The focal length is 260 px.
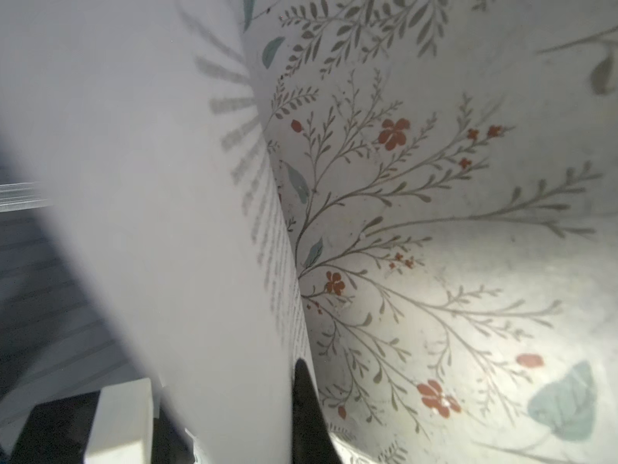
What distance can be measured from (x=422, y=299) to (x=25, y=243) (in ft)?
2.892

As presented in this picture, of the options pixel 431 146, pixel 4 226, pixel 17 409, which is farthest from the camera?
pixel 4 226

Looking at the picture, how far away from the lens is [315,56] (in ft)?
0.464

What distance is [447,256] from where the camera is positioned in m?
0.120

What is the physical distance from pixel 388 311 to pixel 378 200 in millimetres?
58

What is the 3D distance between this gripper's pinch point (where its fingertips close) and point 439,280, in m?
0.078

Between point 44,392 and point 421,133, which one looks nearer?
point 421,133

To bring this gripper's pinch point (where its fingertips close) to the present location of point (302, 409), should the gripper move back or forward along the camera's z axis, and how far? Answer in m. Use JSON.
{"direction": "back", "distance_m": 0.024}

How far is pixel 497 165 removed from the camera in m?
0.101

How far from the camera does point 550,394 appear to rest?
10.6 centimetres

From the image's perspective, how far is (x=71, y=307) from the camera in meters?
0.616

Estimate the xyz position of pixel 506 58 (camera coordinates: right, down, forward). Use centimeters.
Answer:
(6.7, -5.6, 9.2)

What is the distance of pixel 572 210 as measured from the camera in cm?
9.1

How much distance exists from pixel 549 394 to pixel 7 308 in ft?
2.928

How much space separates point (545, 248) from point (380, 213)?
6.3 centimetres

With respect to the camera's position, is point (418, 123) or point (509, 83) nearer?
point (509, 83)

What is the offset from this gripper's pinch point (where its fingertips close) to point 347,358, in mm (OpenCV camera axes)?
(32, 30, 81)

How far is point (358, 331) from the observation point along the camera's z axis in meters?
0.164

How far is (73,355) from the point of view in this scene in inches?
23.44

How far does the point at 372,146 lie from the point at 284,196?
0.241 ft

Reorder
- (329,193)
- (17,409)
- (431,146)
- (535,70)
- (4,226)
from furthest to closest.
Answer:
(4,226) → (17,409) → (329,193) → (431,146) → (535,70)

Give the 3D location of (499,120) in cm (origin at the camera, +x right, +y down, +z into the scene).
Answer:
(6.8, -3.8, 9.7)

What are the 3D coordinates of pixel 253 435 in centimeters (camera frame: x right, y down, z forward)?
(-1.6, 5.4, 7.5)

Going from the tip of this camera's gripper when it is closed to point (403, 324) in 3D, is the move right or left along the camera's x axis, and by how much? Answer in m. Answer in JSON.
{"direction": "right", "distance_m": 0.056}

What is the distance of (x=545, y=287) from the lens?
100 millimetres

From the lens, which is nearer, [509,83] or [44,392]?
[509,83]

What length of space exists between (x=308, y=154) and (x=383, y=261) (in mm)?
75
